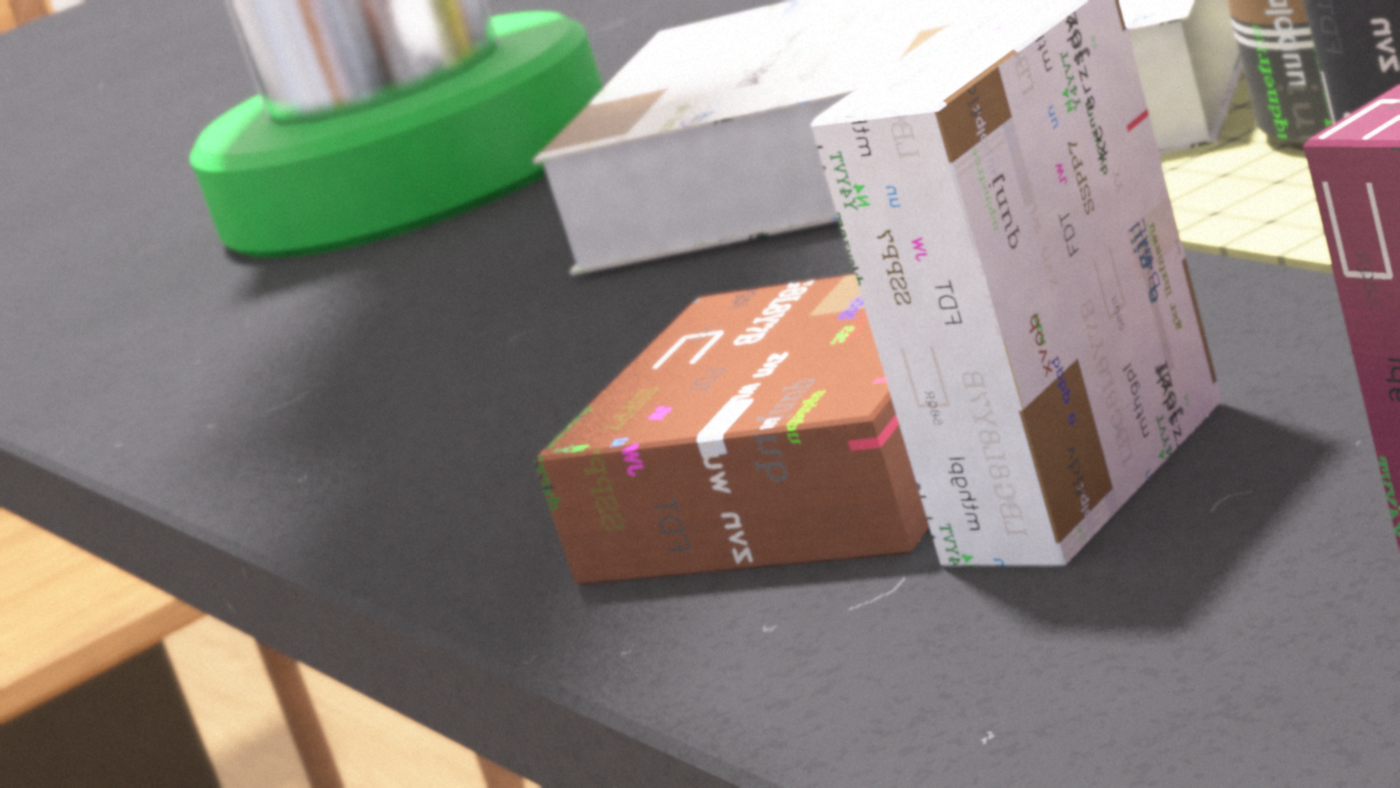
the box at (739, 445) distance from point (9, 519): 1747 mm
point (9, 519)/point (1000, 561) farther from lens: point (9, 519)
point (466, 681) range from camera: 540 mm
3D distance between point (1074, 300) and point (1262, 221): 143 mm
